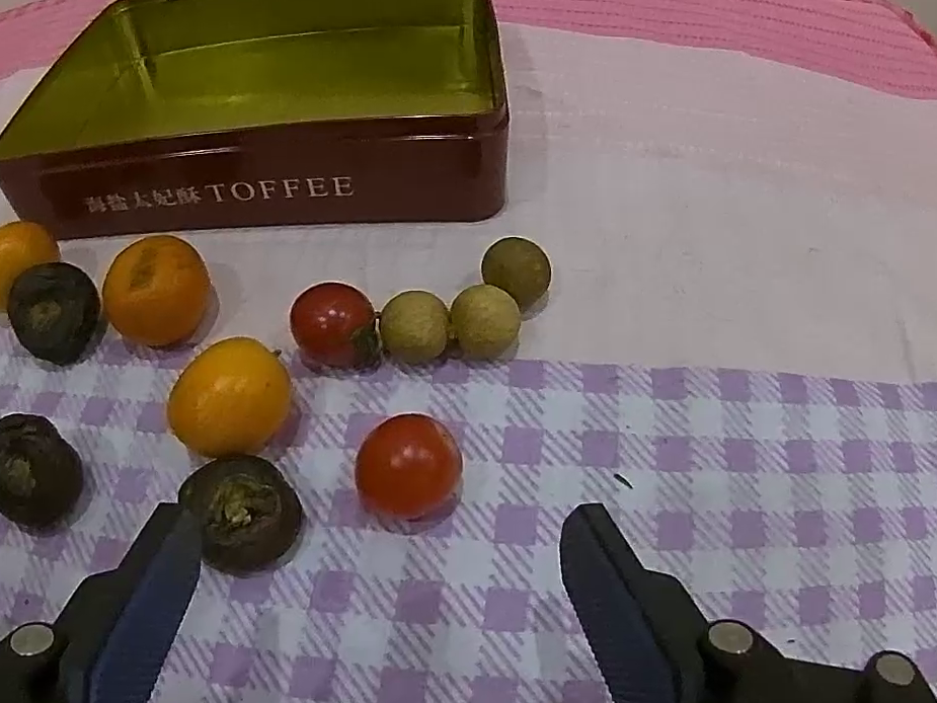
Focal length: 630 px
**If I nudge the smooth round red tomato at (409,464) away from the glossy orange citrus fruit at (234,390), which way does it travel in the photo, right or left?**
Right.

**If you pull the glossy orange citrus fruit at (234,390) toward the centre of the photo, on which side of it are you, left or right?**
Right.

